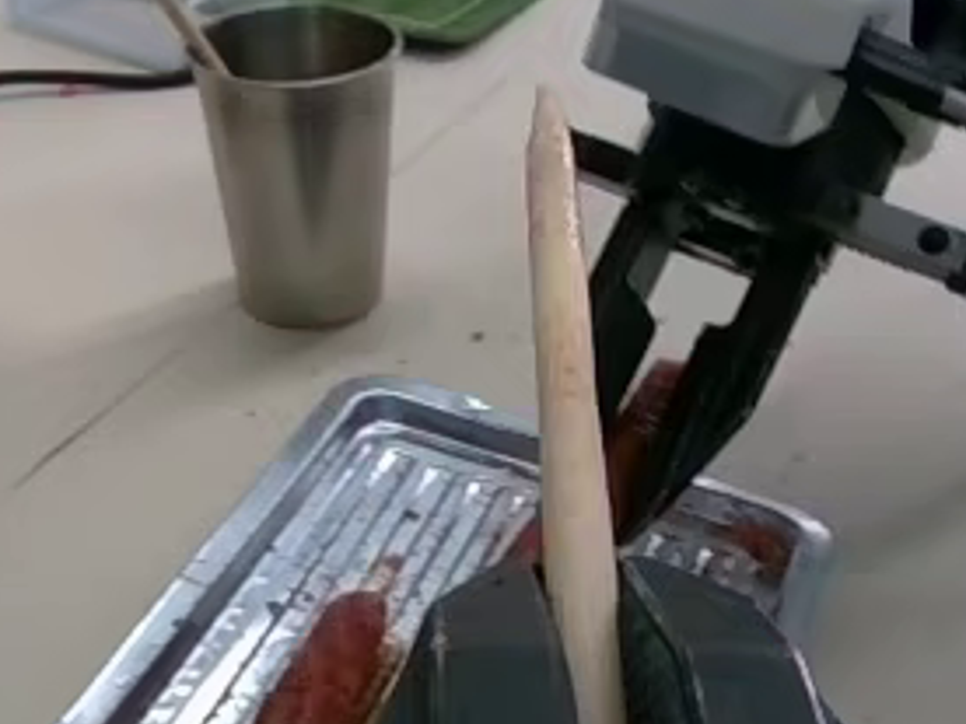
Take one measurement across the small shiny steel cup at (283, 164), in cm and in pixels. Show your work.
Physical size ≈ 5.1 cm
Edges: (216, 161), (387, 171)
Size in the image = sqrt((387 - 216)^2 + (171 - 161)^2) = 171 px
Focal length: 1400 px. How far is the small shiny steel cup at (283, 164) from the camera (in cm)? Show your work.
Distance from the camera = focal length * physical size / size in the image = 1400 * 5.1 / 171 = 41.8 cm
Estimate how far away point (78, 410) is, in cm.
40.2
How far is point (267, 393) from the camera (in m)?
0.410
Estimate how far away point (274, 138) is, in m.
0.398
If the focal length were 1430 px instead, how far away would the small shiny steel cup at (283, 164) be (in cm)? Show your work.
Distance from the camera = focal length * physical size / size in the image = 1430 * 5.1 / 171 = 42.6 cm
